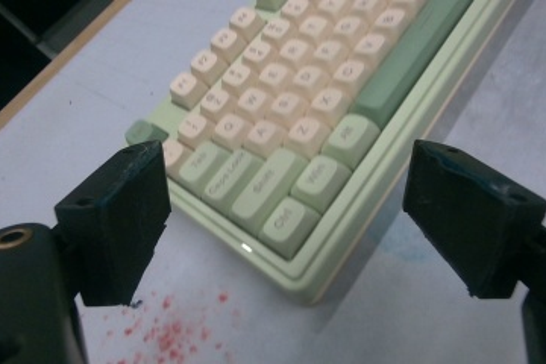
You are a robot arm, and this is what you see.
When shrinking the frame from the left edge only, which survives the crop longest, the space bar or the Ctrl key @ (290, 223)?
The space bar

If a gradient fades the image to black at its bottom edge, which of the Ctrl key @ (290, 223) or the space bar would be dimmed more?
The Ctrl key

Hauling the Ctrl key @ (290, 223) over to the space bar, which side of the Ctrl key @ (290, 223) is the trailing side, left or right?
Left

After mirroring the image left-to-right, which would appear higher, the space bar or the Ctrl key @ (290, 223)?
The space bar

